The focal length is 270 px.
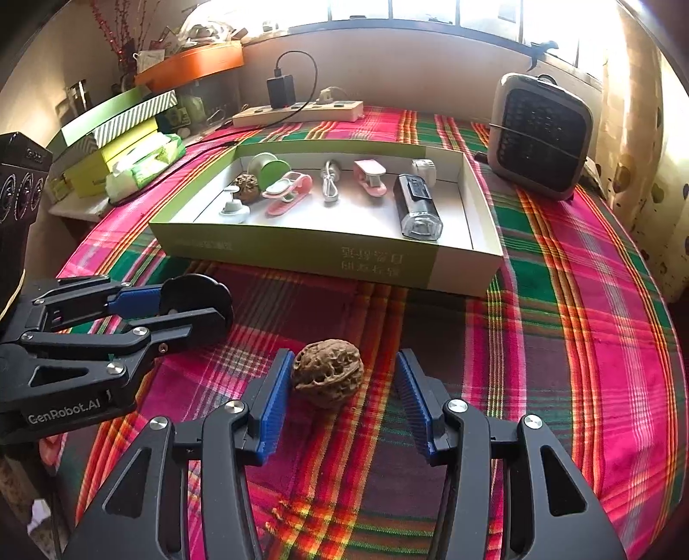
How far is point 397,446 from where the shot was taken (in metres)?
0.10

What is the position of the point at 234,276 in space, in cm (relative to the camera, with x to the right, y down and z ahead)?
(-7.3, -0.9, 17.0)

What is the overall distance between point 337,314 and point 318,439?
0.224 ft

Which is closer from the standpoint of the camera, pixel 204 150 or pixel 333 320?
pixel 333 320

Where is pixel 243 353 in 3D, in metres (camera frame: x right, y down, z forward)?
(-0.053, 0.035, 0.134)

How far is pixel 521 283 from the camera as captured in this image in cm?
15.4

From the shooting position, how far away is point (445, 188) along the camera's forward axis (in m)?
0.22

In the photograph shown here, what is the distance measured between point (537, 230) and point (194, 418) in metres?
0.29

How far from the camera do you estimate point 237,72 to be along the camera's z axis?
465 millimetres

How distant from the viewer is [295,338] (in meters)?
0.14

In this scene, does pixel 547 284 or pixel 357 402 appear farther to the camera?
pixel 547 284

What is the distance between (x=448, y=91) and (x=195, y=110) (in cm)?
55.4

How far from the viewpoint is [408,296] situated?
152mm

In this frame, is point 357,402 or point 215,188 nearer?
point 357,402

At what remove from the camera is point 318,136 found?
0.33 metres

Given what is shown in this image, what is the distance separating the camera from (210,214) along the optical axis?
217 millimetres

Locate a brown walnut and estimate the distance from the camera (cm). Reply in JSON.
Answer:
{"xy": [328, 377], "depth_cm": 10.2}

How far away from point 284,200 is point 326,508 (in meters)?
0.21
